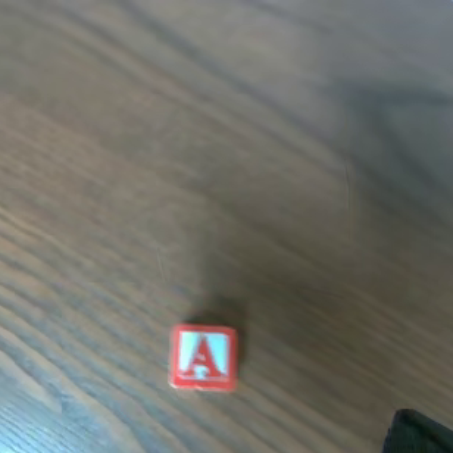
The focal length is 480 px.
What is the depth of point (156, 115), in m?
0.295
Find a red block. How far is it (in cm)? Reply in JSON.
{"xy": [203, 361], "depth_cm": 22.8}
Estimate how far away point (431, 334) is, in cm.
26.1
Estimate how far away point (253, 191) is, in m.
0.282
